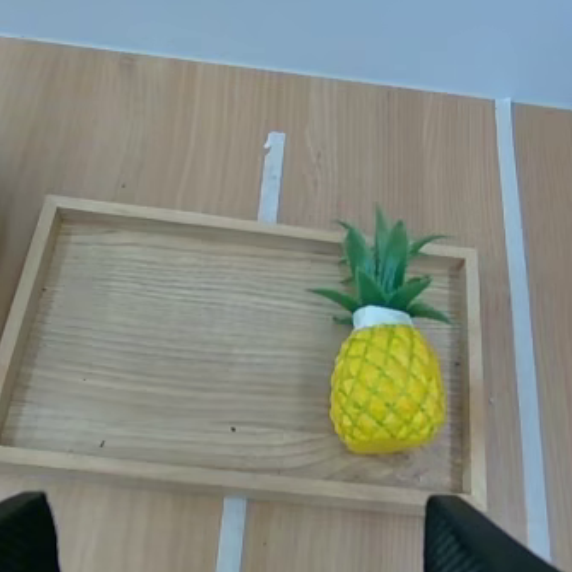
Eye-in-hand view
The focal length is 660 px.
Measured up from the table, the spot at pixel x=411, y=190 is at 0 centimeters.
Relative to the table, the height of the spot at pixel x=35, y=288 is 2 centimeters.
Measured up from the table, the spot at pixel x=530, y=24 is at 7 centimeters.
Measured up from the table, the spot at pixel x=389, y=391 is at 7 centimeters.
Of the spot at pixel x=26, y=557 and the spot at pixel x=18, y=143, the spot at pixel x=26, y=557 is higher.
